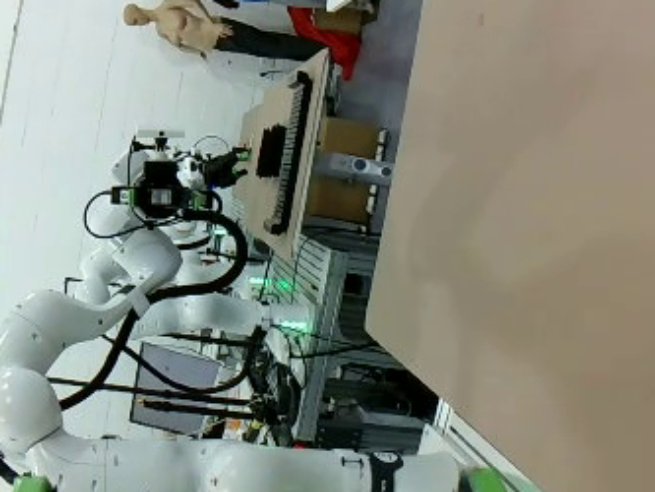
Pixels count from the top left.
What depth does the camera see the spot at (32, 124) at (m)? About 4.787 m from the camera.
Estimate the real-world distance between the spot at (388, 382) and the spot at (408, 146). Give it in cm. About 152.0 cm, straight-line.
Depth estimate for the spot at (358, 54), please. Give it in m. The spot at (358, 54) sits about 5.096 m away.
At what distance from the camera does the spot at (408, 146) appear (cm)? Somewhere near 114.8 cm.
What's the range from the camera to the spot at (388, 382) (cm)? 251.9 cm.
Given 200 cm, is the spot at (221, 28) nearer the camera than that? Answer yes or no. No
